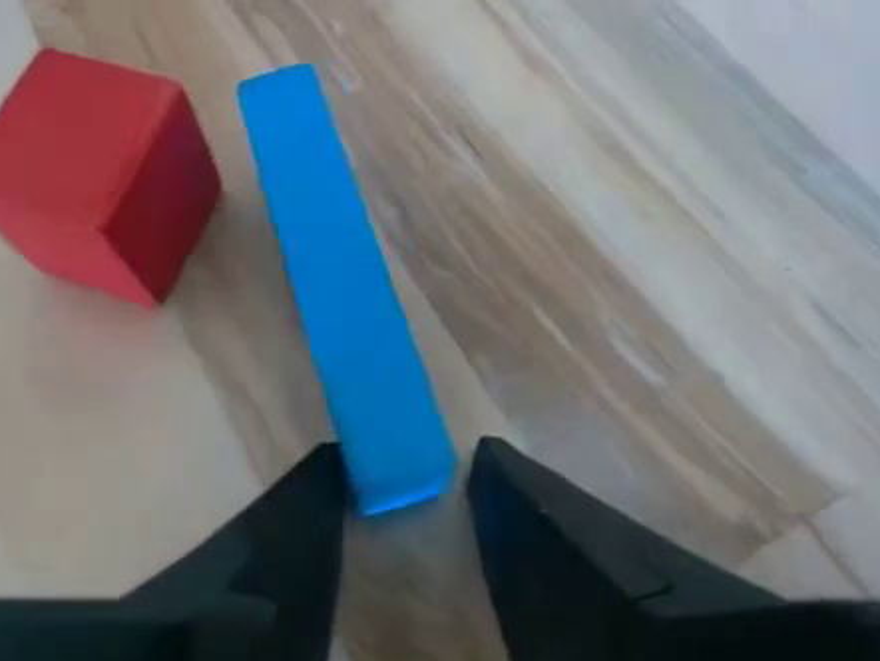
1. Suppose the red cube near (88, 170) gets nudged to the left in the picture; would it end up more centred? Answer in JSON.
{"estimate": "no"}
2. Counting pixel columns from the left edge, does the blue block near (341, 359) sit in a lower-numbered column than the red cube near (88, 170)? Answer in JSON.
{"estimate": "no"}
